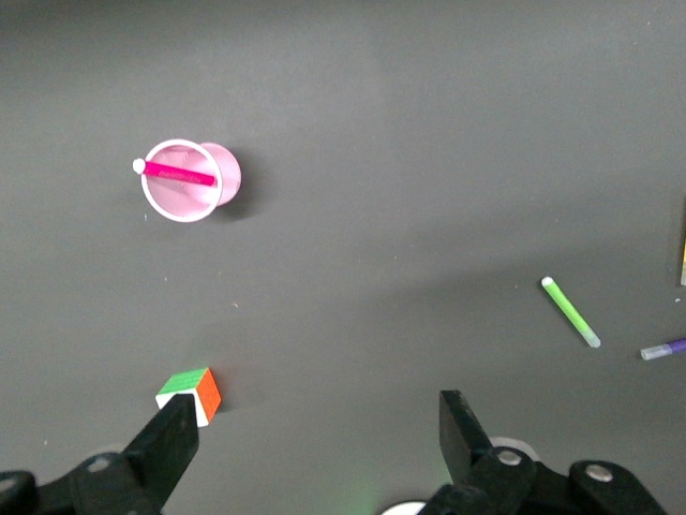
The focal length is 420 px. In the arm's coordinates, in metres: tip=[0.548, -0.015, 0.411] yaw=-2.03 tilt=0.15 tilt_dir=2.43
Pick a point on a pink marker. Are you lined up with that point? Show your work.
Pink marker: pixel (161, 171)
Going straight down, the gripper lands at: (350, 236)
Offset right in the picture ≈ -0.200 m
Offset up in the picture ≈ 0.094 m
Picture right, in the arm's axes = (cos(yaw), sin(yaw)) = (cos(-2.03), sin(-2.03)) = (-0.443, -0.896)
Picture up, in the arm's axes = (-sin(yaw), cos(yaw)) = (0.896, -0.443)
Move = offset right * picture right + offset up * picture up = -0.200 * (-0.443, -0.896) + 0.094 * (0.896, -0.443) = (0.173, 0.138) m
New position = tip + move = (0.548, -0.015) + (0.173, 0.138) = (0.721, 0.123) m
Distance to move = sqrt(0.173^2 + 0.138^2) = 0.221 m
Lined up (within 0.02 m)? 0.221 >= 0.02, so no
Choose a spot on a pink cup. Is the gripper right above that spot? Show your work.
Pink cup: pixel (179, 201)
Going straight down, the gripper lands at: (350, 236)
Offset right in the picture ≈ -0.209 m
Offset up in the picture ≈ 0.056 m
Picture right, in the arm's axes = (cos(yaw), sin(yaw)) = (cos(-2.03), sin(-2.03)) = (-0.443, -0.896)
Picture up, in the arm's axes = (-sin(yaw), cos(yaw)) = (0.896, -0.443)
Move = offset right * picture right + offset up * picture up = -0.209 * (-0.443, -0.896) + 0.056 * (0.896, -0.443) = (0.143, 0.162) m
New position = tip + move = (0.548, -0.015) + (0.143, 0.162) = (0.691, 0.147) m
Distance to move = sqrt(0.143^2 + 0.162^2) = 0.216 m
Lined up (within 0.02 m)? 0.216 >= 0.02, so no
